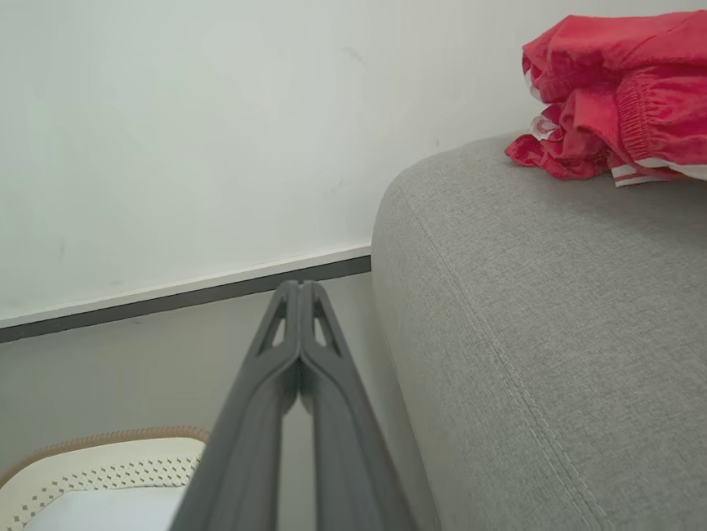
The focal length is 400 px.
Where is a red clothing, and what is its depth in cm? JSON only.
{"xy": [685, 92], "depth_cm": 22.5}
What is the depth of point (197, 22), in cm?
59.5
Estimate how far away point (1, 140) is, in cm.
68.0
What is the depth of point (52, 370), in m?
0.828
